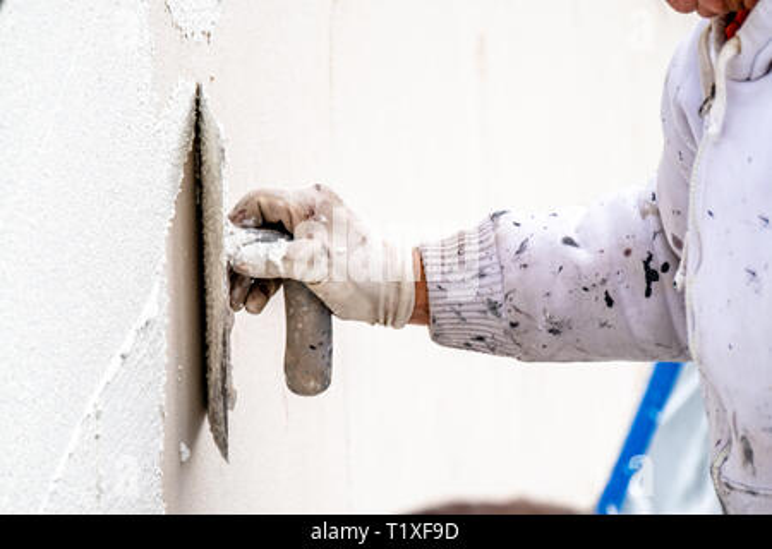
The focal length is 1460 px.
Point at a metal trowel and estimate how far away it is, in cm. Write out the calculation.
Pixel: (218, 294)
Edges: (198, 95), (290, 390)
Apparent size = √((290 − 198)² + (390 − 95)²) = 309 px
Actual size ≈ 22.2 cm
Distance = focal length × actual size / apparent size = 1460 × 22.2 / 309 = 104.9 cm
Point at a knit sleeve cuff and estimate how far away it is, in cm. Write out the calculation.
Pixel: (465, 290)
Edges: (460, 232), (470, 349)
Apparent size = √((470 − 460)² + (349 − 232)²) = 117 px
Actual size ≈ 9.4 cm
Distance = focal length × actual size / apparent size = 1460 × 9.4 / 117 = 117.3 cm
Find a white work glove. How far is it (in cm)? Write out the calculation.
Pixel: (319, 258)
Edges: (229, 217), (414, 292)
Apparent size = √((414 − 229)² + (292 − 217)²) = 200 px
Actual size ≈ 15.2 cm
Distance = focal length × actual size / apparent size = 1460 × 15.2 / 200 = 111.0 cm
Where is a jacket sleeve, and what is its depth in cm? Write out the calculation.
Pixel: (579, 263)
Edges: (448, 345), (699, 136)
Apparent size = √((699 − 448)² + (345 − 136)²) = 327 px
Actual size ≈ 25.9 cm
Distance = focal length × actual size / apparent size = 1460 × 25.9 / 327 = 115.6 cm
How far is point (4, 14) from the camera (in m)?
0.761
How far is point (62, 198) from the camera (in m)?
0.829
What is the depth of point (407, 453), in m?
1.595
